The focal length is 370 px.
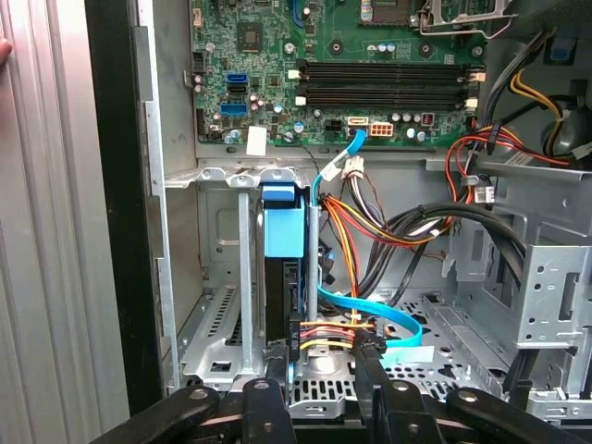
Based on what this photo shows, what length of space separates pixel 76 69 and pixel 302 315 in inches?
11.92

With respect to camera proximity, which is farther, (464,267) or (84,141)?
(84,141)

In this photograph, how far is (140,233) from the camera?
7.09 inches

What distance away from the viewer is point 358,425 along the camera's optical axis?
20.7 cm

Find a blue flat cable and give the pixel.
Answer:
[371, 309]

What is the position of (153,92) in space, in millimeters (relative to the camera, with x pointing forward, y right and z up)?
(172, -68, 64)

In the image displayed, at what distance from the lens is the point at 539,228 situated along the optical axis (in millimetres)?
241

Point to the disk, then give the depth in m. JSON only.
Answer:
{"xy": [282, 277], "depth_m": 0.209}

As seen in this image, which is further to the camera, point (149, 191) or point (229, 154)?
point (229, 154)

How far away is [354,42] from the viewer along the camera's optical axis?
1.012 ft

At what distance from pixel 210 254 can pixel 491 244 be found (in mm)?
276

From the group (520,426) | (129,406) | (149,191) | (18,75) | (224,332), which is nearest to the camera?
(520,426)

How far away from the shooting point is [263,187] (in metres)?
0.194

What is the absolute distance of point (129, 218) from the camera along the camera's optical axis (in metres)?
0.178

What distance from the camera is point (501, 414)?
9.5 centimetres

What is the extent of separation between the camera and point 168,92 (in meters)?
0.260

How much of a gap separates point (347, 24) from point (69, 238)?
32.9 cm

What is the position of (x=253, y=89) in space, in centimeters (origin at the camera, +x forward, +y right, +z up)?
(31.5, -3.6, 11.9)

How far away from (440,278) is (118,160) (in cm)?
31.6
